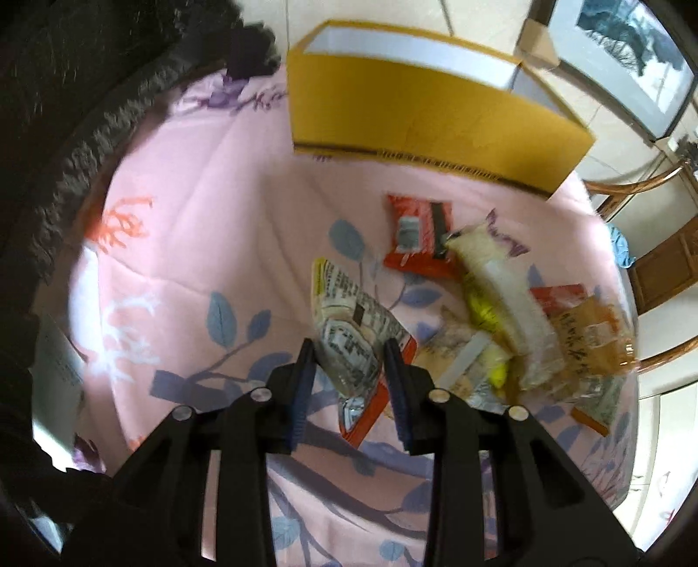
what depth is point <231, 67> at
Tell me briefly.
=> I'd estimate 34.2 centimetres.
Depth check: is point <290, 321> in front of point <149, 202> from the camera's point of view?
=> Yep
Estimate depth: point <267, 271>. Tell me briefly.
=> Estimated at 20.1 centimetres.
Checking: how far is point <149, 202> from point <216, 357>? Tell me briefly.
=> It's about 19.6 centimetres.
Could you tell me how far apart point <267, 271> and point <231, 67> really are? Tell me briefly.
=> Somewhere around 43.2 centimetres.
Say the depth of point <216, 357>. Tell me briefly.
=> Point <216, 357> sits about 16.9 centimetres away.
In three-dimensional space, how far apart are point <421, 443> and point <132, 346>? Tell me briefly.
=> Close to 21.5 centimetres.
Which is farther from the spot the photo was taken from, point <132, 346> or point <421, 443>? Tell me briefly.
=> It would be point <132, 346>.
